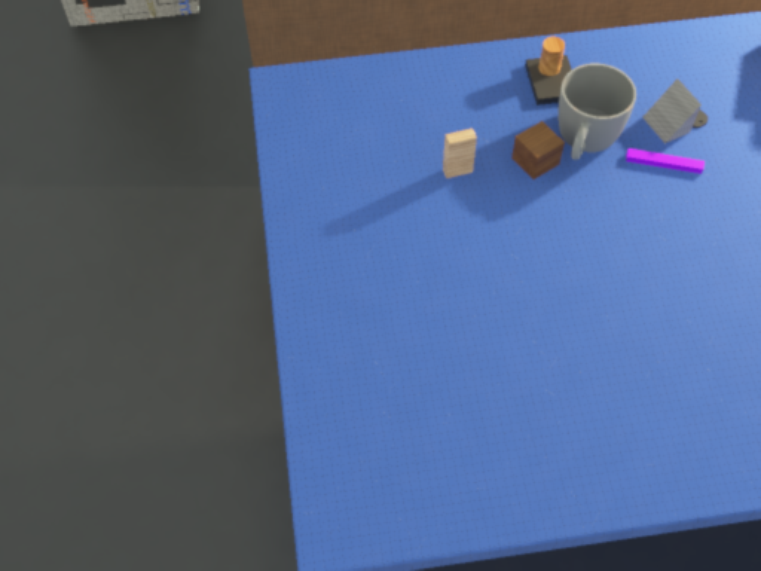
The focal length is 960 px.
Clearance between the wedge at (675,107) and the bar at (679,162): 24 mm
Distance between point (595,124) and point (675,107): 117 mm
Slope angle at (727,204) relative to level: 0°
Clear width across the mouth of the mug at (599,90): 78 mm
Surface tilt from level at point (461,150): 90°
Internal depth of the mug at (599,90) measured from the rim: 64 mm
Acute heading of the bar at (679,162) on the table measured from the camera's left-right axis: 13°
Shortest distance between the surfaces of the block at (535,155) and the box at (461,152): 50 mm
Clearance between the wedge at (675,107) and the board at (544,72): 77 mm
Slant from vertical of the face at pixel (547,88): 90°
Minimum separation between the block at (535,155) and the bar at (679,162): 77 mm
